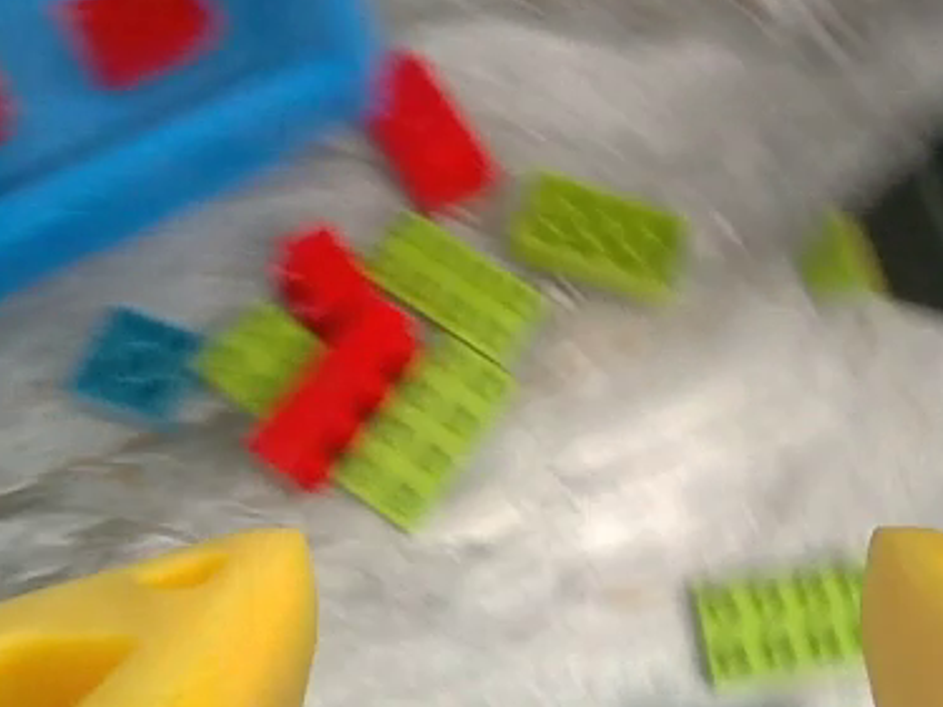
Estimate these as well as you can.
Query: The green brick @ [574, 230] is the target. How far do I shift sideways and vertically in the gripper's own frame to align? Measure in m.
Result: Move the gripper 0.004 m left and 0.094 m down.
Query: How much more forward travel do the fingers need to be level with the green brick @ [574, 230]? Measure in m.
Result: 0.263 m ahead.
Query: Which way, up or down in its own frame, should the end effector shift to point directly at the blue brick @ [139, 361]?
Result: To aim directly at the blue brick @ [139, 361], the end effector must shift, in its own frame, down.
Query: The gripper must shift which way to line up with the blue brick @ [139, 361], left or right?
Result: Should be left.
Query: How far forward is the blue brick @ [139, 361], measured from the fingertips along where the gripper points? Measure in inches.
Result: Estimated 7.8 in.
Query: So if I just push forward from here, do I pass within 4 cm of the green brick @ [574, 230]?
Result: No
